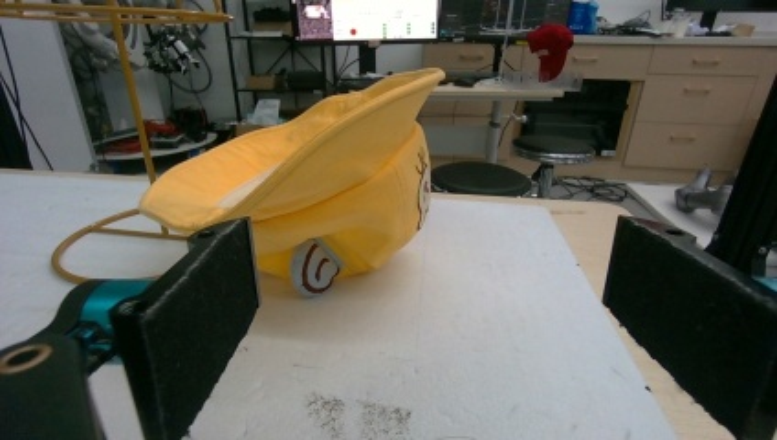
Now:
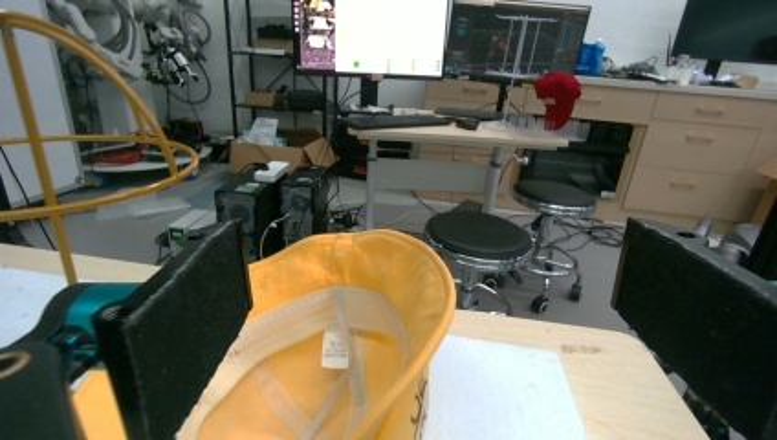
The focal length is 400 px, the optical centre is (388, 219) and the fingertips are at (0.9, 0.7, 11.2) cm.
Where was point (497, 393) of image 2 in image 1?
[492, 226]
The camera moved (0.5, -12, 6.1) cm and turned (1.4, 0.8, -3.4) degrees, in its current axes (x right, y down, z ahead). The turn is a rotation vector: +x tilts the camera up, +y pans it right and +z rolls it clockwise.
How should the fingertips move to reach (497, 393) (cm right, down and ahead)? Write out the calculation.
Same point in image 1: (492, 226)
Lens distortion: small
With the camera's turn undone = (492, 226) rotated by (-1.4, -0.8, 3.4) degrees = (485, 242)
Parallax in y = 242 - 393 = -151 px
Pixels from centre = 242 - 219 = 23 px
Depth = (focal length · move down - pixels from centre · move ahead) / parallax = (400 · (-12) - 23 · 6.1) / (-151) = (-4800 - 140.3) / (-151) = -4940.3 / (-151) = 32.7 cm
Right of the camera ≈ 9.0 cm
Down from the camera ≈ 14.4 cm
Offset = (right, down, depth) - fingertips = (9.0, 14.4, 32.7) - (0.9, 0.7, 11.2) = (8.1, 13.7, 21.5) cm
Is that point where the fingertips would close? no
